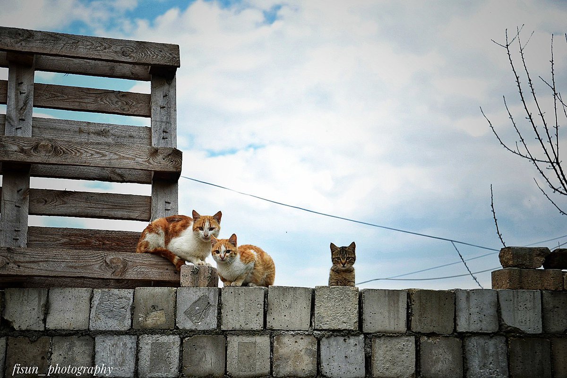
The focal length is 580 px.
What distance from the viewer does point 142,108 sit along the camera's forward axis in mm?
5617

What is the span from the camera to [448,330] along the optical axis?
13.5ft

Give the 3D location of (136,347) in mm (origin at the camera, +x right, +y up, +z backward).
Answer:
(-1028, -1111, -4035)

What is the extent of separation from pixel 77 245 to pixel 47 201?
19.7 inches

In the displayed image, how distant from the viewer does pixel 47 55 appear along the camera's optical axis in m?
5.11

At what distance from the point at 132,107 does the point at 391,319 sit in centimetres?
320

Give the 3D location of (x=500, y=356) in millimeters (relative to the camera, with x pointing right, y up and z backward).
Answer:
(1558, -1198, -4133)

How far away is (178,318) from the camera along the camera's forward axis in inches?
160

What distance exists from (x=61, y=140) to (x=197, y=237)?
1358 millimetres

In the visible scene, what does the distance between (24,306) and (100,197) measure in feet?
5.68

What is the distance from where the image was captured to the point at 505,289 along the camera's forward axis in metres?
4.30

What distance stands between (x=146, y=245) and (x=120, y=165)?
0.68 m

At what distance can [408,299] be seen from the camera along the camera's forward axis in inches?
163

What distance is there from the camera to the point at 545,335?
166 inches

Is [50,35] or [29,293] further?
[50,35]

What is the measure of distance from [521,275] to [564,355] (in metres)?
0.63

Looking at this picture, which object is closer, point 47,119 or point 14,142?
point 14,142

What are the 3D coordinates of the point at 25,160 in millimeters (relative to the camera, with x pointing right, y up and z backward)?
(-2047, 227, -4574)

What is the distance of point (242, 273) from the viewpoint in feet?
13.8

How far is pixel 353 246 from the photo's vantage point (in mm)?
4430

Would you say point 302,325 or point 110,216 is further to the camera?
point 110,216
